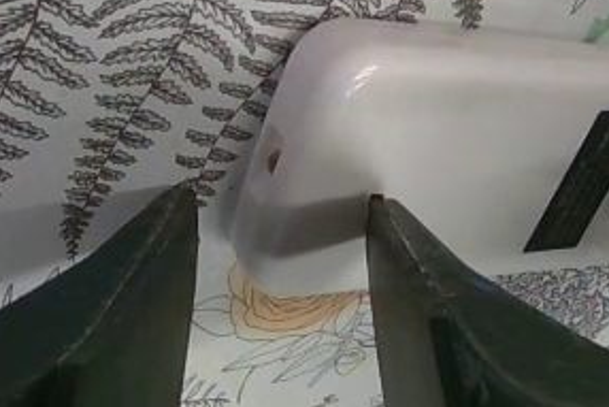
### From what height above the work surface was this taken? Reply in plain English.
The lens's height over the work surface is 0.107 meters.

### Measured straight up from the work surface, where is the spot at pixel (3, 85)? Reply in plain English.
Measured up from the work surface, the spot at pixel (3, 85) is at 0.000 meters.

